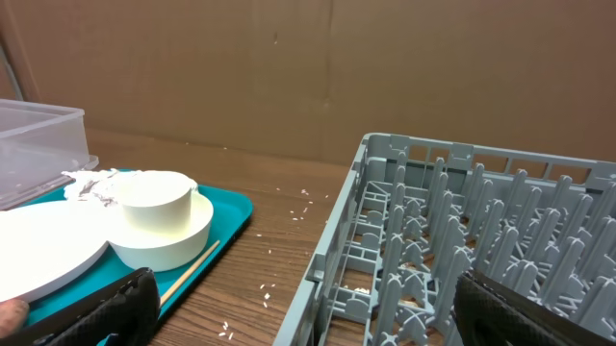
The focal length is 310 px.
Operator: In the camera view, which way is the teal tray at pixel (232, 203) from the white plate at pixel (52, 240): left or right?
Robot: Right.
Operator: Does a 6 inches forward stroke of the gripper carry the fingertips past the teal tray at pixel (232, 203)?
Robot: No.
